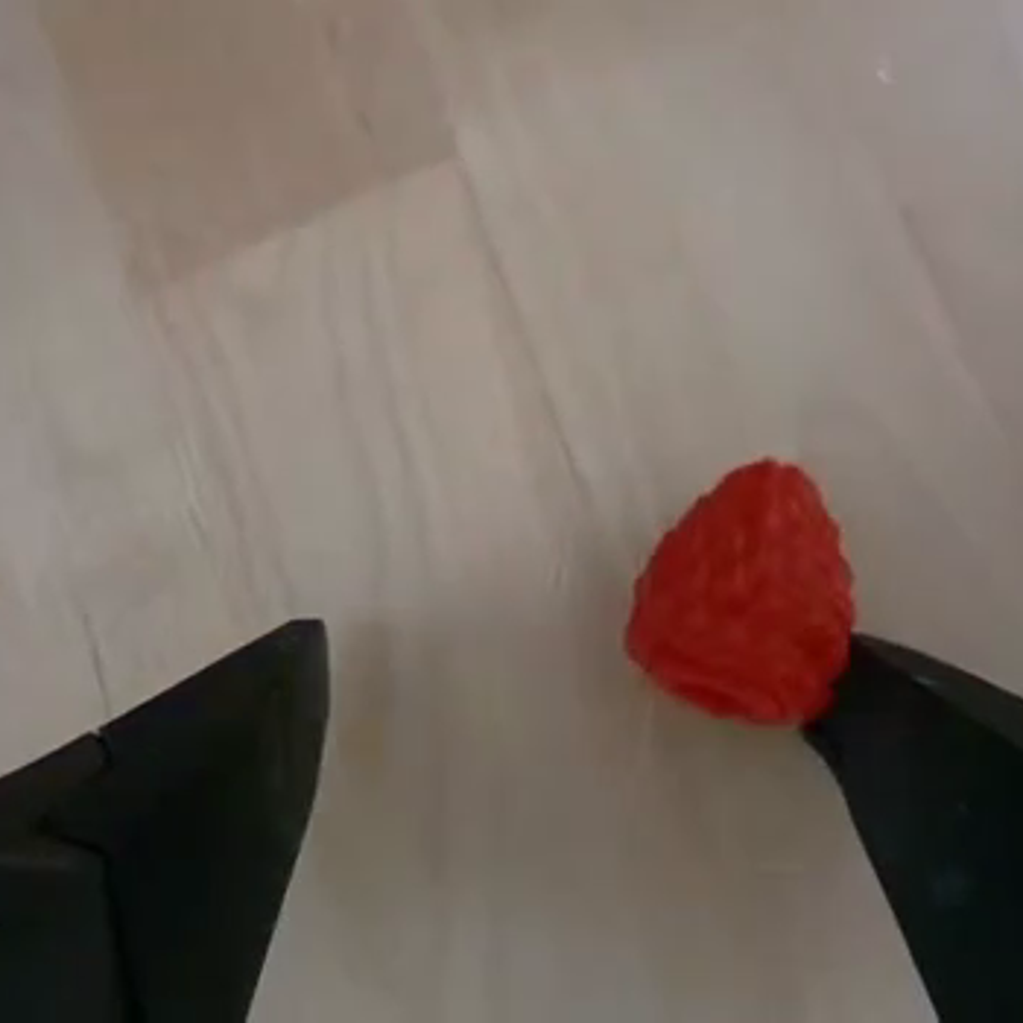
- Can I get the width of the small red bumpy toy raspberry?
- 0.8 inches
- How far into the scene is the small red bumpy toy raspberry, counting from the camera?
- 3.5 inches
